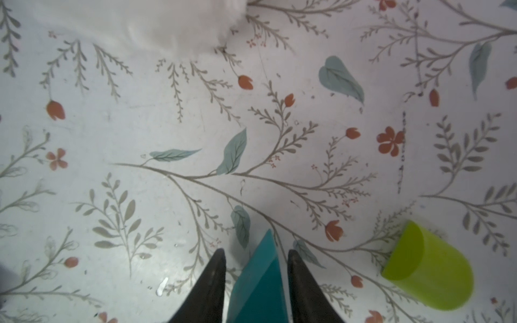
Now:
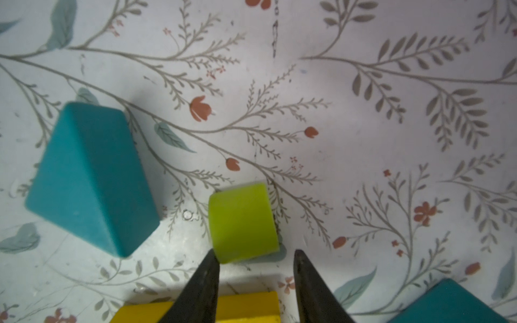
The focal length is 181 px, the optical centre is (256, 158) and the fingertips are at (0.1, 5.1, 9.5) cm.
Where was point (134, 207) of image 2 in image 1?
out of view
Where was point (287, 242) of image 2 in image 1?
out of view
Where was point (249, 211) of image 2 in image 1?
out of view
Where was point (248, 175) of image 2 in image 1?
[369, 293]
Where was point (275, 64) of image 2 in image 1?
[399, 199]
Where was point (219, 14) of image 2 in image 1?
[357, 157]
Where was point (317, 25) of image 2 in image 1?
[434, 171]
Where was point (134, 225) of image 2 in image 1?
out of view
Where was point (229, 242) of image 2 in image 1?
out of view
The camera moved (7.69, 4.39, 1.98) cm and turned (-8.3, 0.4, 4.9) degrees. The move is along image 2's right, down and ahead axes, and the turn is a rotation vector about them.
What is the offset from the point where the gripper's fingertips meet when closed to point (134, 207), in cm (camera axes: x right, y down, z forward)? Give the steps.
Match in image 1: out of view, so can't triangulate
Estimated depth ≈ 8.2 cm
Right of the camera = (x - centre x) * depth / focal length = (134 - 256) * 8.2 / 181 = -5.5 cm
Down from the camera = (y - centre y) * depth / focal length = (207 - 158) * 8.2 / 181 = 2.2 cm
From the fingertips = (right, down, depth) - fingertips = (-5.5, 2.2, 8.2) - (0.1, 5.1, 9.5) = (-5.6, -2.9, -1.3) cm
Between the fingers? no
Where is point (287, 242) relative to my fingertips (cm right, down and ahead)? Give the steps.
Match in image 1: out of view, so can't triangulate
Estimated depth ≈ 10.3 cm
Right of the camera ≈ 1.8 cm
Down from the camera ≈ 4.5 cm
From the fingertips = (right, down, depth) - fingertips = (1.8, 4.5, 10.3) - (0.1, 5.1, 9.5) = (1.7, -0.6, 0.8) cm
Between the fingers? maybe
